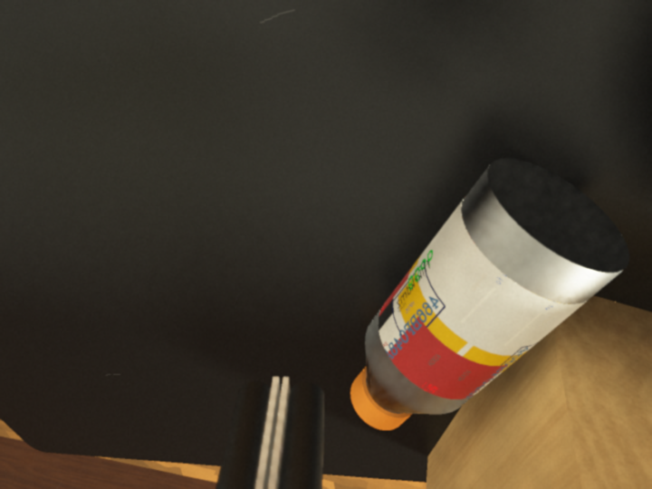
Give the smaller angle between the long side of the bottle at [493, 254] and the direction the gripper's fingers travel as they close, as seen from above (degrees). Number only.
67

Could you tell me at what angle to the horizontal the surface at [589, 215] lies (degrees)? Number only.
90

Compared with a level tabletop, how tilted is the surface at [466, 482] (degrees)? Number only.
90

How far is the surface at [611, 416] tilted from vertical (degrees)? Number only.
0

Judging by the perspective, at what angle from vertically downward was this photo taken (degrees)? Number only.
40

